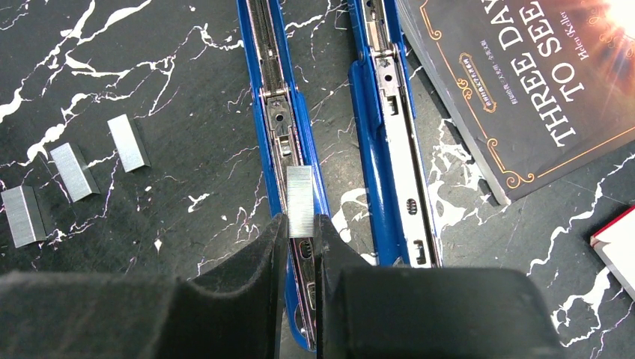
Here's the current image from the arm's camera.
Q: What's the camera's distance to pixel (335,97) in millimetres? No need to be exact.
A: 202
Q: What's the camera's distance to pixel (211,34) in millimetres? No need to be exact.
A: 207
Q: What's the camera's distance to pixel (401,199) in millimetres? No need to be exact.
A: 169
